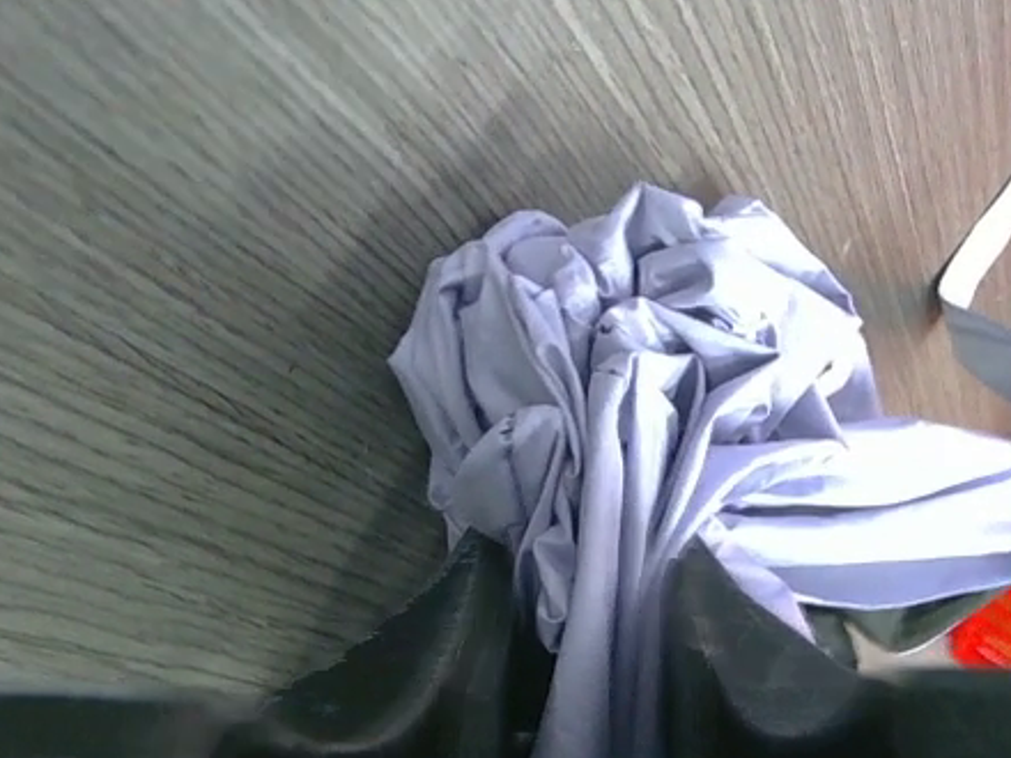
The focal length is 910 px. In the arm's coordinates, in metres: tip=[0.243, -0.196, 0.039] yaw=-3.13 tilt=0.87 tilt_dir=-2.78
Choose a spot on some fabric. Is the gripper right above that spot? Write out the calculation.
Fabric: pixel (642, 377)
Going straight down, the gripper lands at: (463, 470)
Gap right in the picture ≈ 0.002 m
Gap up in the picture ≈ 0.035 m
Picture right, in the arm's axes = (cos(yaw), sin(yaw)) = (cos(-3.13), sin(-3.13)) = (-1.000, -0.012)
Picture up, in the arm's axes = (-sin(yaw), cos(yaw)) = (0.012, -1.000)
Move = gap right · picture right + gap up · picture up = 0.002 · (-1.000, -0.012) + 0.035 · (0.012, -1.000) = (-0.002, -0.035) m
Goal = tip + move = (0.243, -0.196) + (-0.002, -0.035) = (0.241, -0.231) m
Length of the move = √((-0.002)² + (-0.035)²) = 0.035 m
Lined up (within 0.02 m)? 0.035 ≥ 0.02, so no
